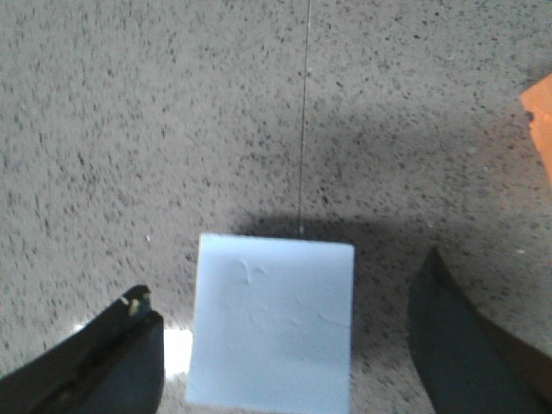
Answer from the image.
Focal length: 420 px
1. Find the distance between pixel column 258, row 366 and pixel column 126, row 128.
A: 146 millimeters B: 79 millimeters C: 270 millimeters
A
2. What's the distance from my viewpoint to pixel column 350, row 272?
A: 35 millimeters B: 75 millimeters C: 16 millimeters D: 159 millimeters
D
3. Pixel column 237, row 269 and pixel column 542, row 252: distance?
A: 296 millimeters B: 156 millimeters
B
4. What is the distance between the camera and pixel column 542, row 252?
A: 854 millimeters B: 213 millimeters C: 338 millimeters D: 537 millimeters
B
